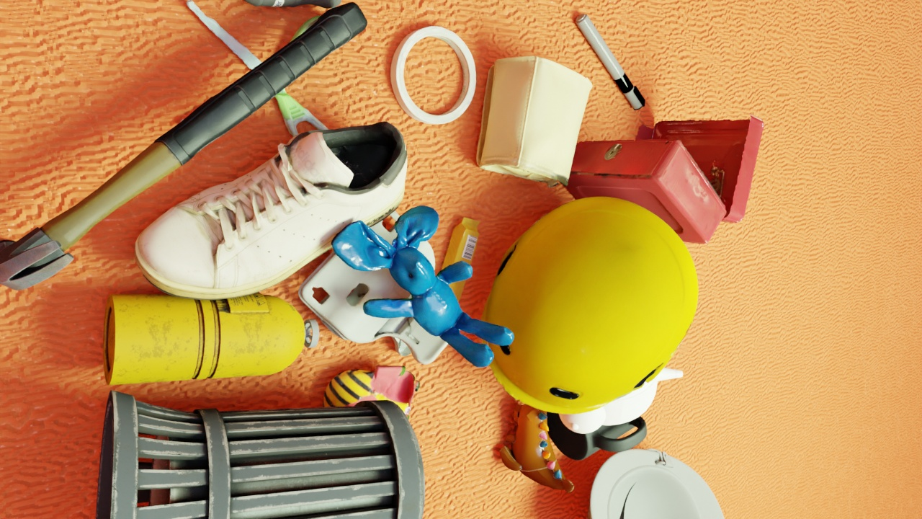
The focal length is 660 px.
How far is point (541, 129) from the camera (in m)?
0.655
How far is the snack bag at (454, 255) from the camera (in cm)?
69.8
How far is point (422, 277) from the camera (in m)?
0.559
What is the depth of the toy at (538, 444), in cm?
75.7
